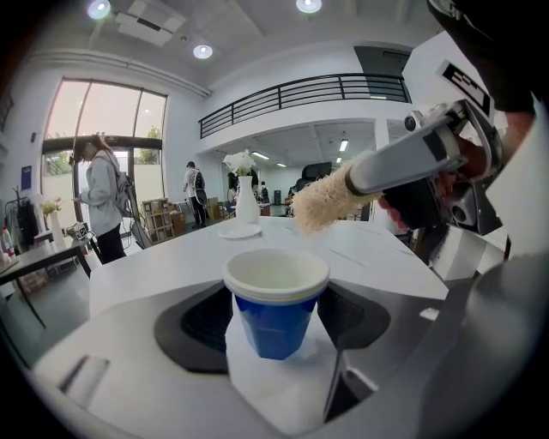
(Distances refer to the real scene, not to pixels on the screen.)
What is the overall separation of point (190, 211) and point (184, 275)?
4.161 meters

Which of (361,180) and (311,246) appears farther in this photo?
(311,246)

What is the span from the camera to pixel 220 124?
11.022 ft

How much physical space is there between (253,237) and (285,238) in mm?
98

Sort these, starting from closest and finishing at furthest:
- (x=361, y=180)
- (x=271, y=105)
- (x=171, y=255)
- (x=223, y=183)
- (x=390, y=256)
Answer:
(x=361, y=180), (x=390, y=256), (x=171, y=255), (x=271, y=105), (x=223, y=183)

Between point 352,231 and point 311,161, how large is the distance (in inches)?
206.28

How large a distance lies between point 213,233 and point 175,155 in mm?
4311

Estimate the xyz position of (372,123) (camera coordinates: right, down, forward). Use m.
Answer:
(2.374, -2.228, 2.239)

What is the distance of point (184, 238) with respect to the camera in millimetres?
388

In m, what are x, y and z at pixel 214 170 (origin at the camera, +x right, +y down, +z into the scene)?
(-2.275, -1.797, 4.568)

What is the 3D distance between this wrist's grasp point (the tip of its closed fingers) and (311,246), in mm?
230

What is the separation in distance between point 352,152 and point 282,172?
117.95 inches

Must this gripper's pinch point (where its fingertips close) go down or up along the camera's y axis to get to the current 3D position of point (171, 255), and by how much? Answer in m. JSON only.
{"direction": "down", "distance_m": 0.046}

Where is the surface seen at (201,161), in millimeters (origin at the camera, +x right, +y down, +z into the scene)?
(-2533, -1946, 4012)

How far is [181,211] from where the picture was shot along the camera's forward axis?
3207mm

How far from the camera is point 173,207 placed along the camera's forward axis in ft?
9.991

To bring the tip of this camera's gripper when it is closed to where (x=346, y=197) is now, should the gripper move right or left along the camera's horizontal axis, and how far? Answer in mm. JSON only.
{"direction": "right", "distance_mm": 51}

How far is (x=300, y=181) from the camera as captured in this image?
1.360 metres

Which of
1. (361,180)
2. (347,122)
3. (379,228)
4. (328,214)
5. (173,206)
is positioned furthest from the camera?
(173,206)

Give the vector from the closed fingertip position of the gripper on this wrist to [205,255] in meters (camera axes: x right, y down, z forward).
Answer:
(-0.173, 0.040, 0.177)

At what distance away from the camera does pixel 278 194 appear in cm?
549.3

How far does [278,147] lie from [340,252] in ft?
16.272

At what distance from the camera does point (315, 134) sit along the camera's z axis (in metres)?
3.127

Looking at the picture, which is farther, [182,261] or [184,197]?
[184,197]

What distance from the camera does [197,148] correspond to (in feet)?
12.434

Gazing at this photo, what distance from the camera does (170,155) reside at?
3.015 m

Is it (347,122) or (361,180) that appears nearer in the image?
(361,180)
